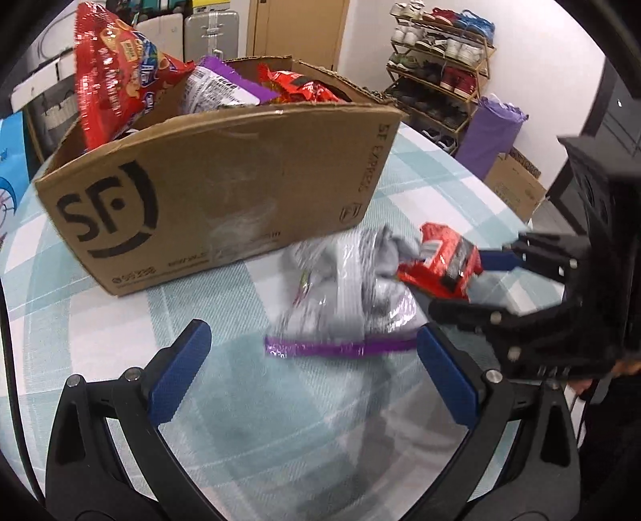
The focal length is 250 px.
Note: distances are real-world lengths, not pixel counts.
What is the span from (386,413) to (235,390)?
0.350ft

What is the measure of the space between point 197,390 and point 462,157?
1.966 meters

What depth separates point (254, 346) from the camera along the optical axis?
0.165m

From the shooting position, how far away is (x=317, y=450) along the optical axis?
0.123 metres

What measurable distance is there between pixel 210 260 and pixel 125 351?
10.6 cm

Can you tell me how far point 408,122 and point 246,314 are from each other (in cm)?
213.1

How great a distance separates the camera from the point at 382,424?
138 millimetres

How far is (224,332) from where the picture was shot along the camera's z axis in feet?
0.551

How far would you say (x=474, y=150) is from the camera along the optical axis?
137.0 cm

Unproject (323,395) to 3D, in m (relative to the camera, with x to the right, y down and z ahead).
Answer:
(0.007, 0.099, 0.149)

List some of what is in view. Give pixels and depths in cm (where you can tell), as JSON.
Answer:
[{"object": "shoe rack", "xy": [436, 72], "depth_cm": 137.7}, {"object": "tall red crinkly bag", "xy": [108, 76]}]

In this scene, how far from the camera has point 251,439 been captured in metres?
0.122

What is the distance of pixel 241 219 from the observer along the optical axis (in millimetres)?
158

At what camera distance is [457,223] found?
0.944ft

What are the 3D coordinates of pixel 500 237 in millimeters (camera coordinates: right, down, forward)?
(278, -20, 289)

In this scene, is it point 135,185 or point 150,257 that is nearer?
point 135,185

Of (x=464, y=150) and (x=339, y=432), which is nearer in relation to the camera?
(x=339, y=432)

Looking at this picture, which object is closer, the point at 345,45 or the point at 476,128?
the point at 476,128
